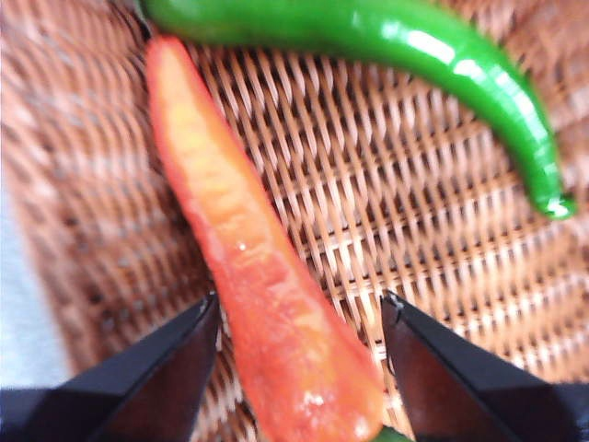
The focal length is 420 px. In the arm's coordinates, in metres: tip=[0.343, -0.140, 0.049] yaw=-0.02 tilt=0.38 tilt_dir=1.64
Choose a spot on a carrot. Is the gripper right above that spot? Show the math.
Carrot: at (248, 276)
Spot straight below the gripper: (301, 306)
Gap right in the picture ≈ -0.016 m
Gap up in the picture ≈ 0.010 m
Picture right, in the arm's axes = (cos(yaw), sin(yaw)) = (cos(-0.02), sin(-0.02)) = (1.000, -0.020)
Picture up, in the arm's axes = (-sin(yaw), cos(yaw)) = (0.020, 1.000)
Move = gap right × picture right + gap up × picture up = -0.016 × (1.000, -0.020) + 0.010 × (0.020, 1.000) = (-0.016, 0.010) m
New position = tip + move = (0.343, -0.140) + (-0.016, 0.010) = (0.327, -0.130) m
Distance to move = √((-0.016)² + 0.010²) = 0.019 m
Lined up (within 0.02 m)? 0.019 < 0.02, so yes
